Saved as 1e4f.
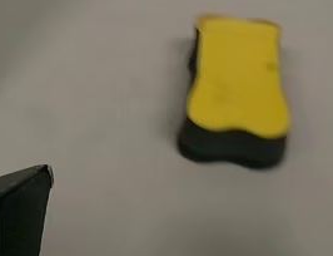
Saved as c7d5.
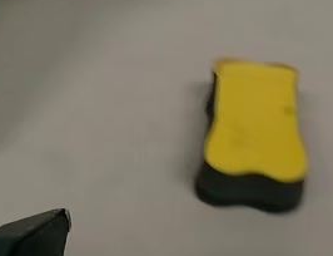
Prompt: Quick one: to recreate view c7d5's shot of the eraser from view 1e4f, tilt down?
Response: No.

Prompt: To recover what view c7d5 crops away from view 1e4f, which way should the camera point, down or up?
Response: Down.

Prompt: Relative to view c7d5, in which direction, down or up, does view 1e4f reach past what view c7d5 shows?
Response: Down.

